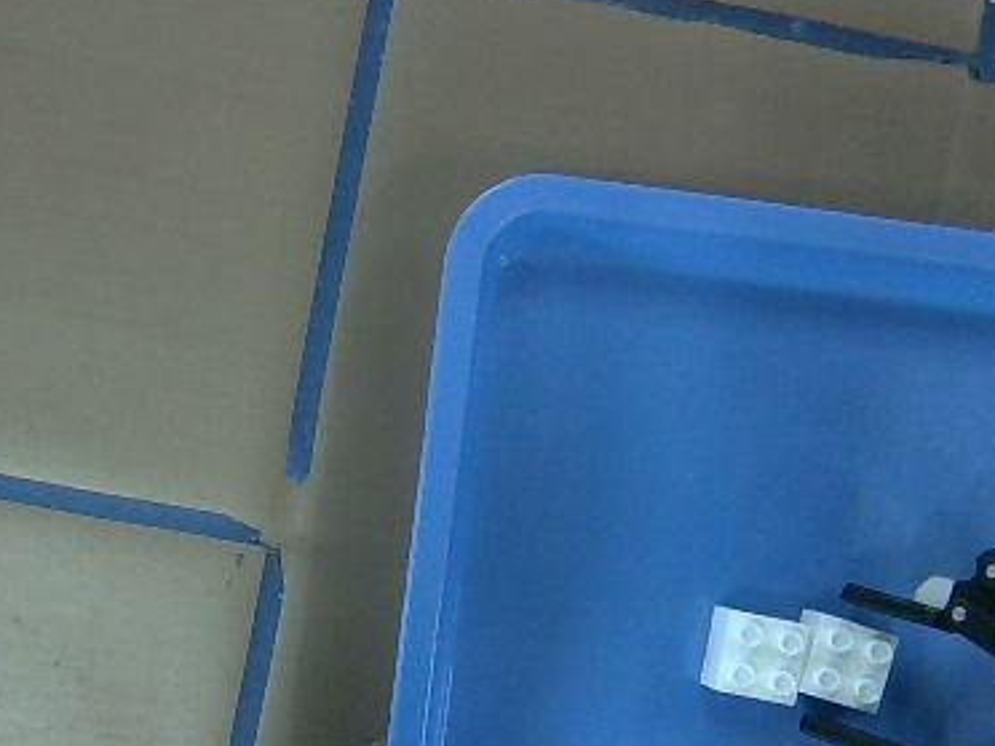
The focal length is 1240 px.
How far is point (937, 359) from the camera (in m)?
0.499
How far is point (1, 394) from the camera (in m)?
0.487
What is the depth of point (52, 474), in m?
0.488
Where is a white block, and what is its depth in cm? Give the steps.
Location: (752, 659)
Edge pixels: (706, 646), (803, 666)
Span in the image = √((803 − 706)² + (666 − 646)²) = 99 px
Actual span ≈ 3.7 cm
Depth = focal length × actual span ÷ span in the image = 1240 × 3.7 ÷ 99 = 46.3 cm
